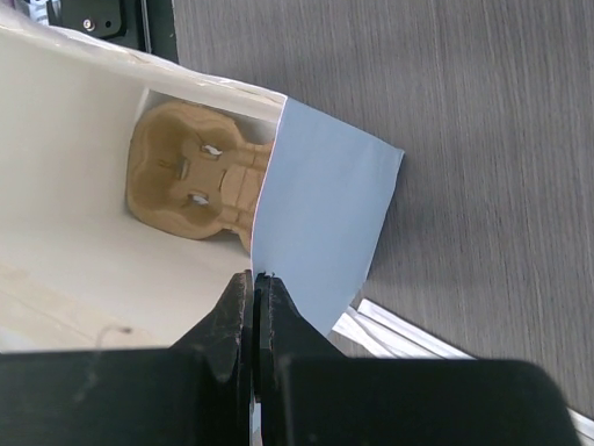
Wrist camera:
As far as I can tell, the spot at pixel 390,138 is 37 cm from the camera.
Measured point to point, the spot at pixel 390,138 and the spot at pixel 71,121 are 24 cm apart.
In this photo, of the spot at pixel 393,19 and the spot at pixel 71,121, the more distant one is the spot at pixel 393,19.
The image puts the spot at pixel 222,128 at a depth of 35 cm.
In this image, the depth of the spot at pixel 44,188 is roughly 29 cm.
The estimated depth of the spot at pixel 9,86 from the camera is 25 cm.
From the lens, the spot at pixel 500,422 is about 3 cm away.
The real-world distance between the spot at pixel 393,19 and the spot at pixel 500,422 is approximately 38 cm.
